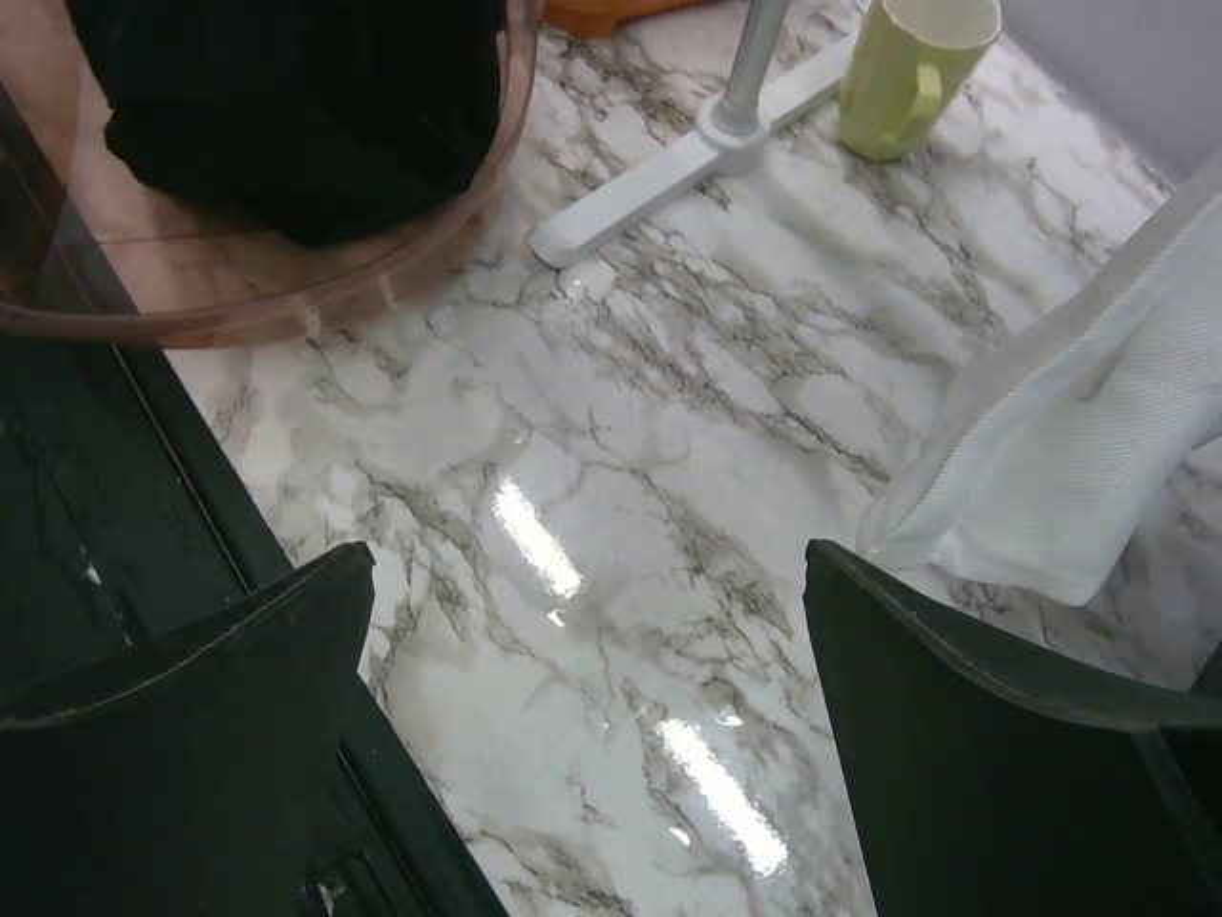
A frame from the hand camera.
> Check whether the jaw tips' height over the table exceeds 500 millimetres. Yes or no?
No.
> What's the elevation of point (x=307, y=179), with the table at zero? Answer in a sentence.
Measured up from the table, point (x=307, y=179) is at 69 millimetres.
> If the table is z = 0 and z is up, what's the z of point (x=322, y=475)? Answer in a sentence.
Point (x=322, y=475) is 0 millimetres above the table.
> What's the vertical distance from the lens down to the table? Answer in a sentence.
The camera is 430 millimetres above the table.
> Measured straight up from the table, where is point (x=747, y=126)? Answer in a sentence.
Measured up from the table, point (x=747, y=126) is at 35 millimetres.
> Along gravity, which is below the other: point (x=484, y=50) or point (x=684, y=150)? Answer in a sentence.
The one that's lower is point (x=684, y=150).
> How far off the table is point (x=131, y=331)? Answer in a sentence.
Measured up from the table, point (x=131, y=331) is at 98 millimetres.
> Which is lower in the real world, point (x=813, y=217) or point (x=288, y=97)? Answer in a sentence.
The one that's lower is point (x=813, y=217).
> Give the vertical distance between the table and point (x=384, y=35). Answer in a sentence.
Measured up from the table, point (x=384, y=35) is at 153 millimetres.
